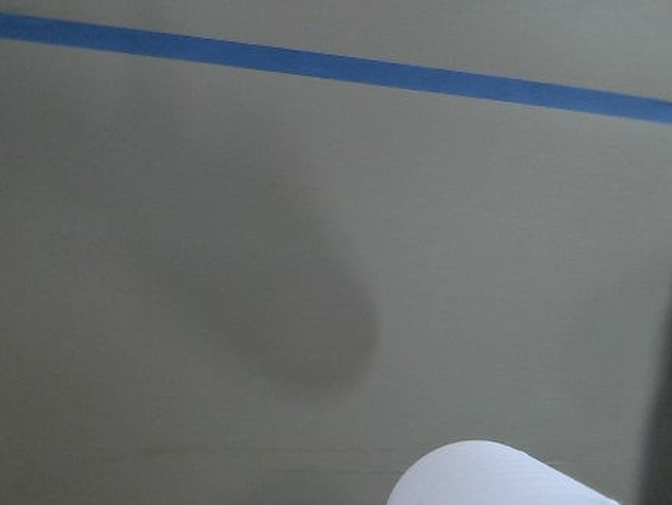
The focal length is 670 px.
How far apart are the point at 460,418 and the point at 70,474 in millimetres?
174

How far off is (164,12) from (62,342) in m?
0.144

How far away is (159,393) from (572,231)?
19.6 cm

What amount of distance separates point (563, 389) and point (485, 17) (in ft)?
0.551

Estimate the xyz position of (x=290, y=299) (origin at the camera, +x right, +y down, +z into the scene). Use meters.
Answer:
(-0.020, 0.020, 0.290)

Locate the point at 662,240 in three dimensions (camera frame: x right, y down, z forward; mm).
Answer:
(148, -5, 300)

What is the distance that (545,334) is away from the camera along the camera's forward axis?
299mm

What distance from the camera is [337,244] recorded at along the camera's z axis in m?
0.290

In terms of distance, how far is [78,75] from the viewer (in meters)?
0.279

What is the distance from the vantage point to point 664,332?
30.3cm

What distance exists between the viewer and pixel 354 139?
0.288 meters

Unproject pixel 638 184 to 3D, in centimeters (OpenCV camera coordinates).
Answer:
(13.5, -3.0, 29.8)

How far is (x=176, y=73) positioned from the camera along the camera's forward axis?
28.2 centimetres

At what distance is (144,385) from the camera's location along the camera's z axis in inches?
11.35

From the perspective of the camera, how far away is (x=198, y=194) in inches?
11.23

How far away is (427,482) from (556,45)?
0.656 ft

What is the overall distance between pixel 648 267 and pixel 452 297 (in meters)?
0.091

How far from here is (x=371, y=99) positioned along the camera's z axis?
28.8cm
